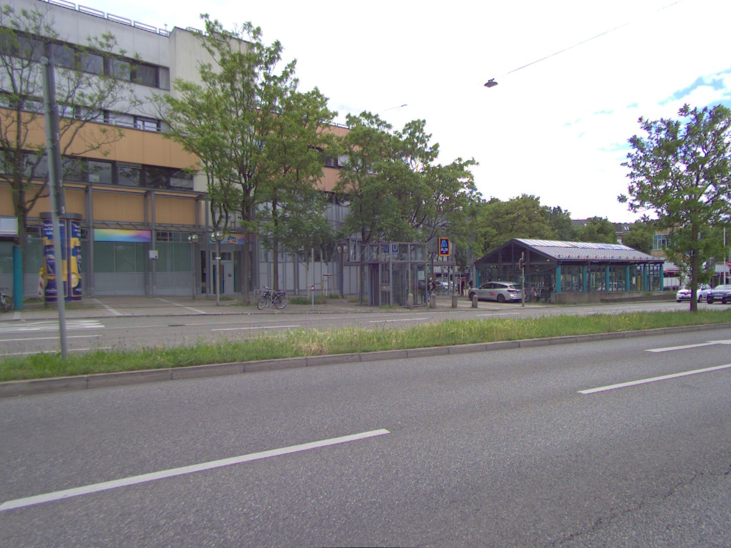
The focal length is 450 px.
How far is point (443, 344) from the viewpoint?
864cm

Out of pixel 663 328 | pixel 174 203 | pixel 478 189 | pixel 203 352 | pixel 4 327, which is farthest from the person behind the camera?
pixel 478 189

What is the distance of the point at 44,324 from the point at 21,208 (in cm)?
1102

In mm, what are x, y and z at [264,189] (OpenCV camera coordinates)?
(-6311, -5096, 28225)

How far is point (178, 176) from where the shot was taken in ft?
105

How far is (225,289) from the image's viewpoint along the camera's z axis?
33.9 meters

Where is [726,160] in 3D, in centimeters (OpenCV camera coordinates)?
(1198, -362, 1490)

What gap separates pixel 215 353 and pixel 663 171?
15.7m

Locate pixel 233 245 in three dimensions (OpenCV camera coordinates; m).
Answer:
(-10.02, -2.03, 34.17)

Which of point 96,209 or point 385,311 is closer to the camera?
point 385,311

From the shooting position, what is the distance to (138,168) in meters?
30.6

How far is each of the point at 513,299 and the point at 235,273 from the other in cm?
2171

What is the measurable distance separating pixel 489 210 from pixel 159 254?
3053 cm

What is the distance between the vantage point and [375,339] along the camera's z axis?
336 inches

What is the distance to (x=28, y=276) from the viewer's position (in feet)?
87.9

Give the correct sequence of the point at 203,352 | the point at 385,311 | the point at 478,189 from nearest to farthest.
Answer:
the point at 203,352 → the point at 385,311 → the point at 478,189

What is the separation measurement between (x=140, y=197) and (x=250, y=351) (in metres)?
27.5

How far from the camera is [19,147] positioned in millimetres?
26715

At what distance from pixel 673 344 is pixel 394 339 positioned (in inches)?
252

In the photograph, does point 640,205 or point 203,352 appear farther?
point 640,205

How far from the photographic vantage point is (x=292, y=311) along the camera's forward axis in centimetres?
2109

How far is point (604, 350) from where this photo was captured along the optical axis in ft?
28.9

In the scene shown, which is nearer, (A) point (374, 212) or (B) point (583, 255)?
(A) point (374, 212)
